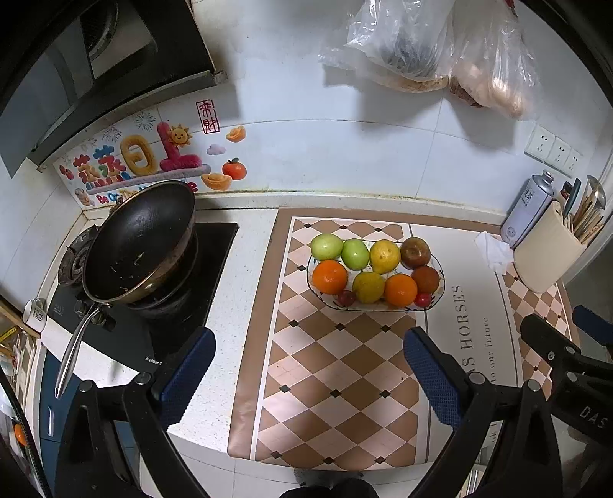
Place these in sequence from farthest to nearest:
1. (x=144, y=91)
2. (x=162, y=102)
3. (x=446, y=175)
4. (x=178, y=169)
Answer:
1. (x=178, y=169)
2. (x=446, y=175)
3. (x=162, y=102)
4. (x=144, y=91)

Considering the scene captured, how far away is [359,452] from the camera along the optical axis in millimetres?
272

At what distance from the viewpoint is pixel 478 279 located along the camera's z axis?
0.437 meters

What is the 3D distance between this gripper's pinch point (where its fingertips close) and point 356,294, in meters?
0.281

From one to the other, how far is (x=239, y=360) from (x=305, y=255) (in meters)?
0.250

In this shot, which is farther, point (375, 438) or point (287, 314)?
point (287, 314)

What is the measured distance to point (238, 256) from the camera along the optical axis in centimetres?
50.5

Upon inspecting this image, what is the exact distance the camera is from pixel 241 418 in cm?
31.3

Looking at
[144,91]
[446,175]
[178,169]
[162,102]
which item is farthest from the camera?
[178,169]

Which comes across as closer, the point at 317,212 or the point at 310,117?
the point at 310,117

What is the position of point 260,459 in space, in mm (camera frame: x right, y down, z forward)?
(-76, 317, 270)

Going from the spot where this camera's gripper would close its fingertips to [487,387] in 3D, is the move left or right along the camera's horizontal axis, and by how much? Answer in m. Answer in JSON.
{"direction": "right", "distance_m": 0.065}

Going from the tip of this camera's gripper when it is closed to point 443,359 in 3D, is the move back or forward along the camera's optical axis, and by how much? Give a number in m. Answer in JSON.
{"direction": "back", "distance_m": 0.053}

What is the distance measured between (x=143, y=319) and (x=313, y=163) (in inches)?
20.22

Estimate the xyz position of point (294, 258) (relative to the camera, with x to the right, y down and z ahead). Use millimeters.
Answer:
(-28, -4, 495)

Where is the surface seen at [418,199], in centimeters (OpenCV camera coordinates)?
(27.7, -15.2, 53.0)

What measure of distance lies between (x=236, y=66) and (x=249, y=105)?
3.48 inches

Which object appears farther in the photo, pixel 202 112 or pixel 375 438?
pixel 202 112

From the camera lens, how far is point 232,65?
0.996 feet

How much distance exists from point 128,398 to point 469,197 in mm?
687

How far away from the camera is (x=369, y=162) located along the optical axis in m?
0.471

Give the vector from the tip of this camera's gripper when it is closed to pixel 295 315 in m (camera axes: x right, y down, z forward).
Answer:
(-0.023, 0.065, 0.291)

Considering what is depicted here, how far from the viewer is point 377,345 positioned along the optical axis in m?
0.378

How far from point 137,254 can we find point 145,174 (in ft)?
0.822

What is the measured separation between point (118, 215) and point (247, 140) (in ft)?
1.206

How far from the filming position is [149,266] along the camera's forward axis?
433 mm

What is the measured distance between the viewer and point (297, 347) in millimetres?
386
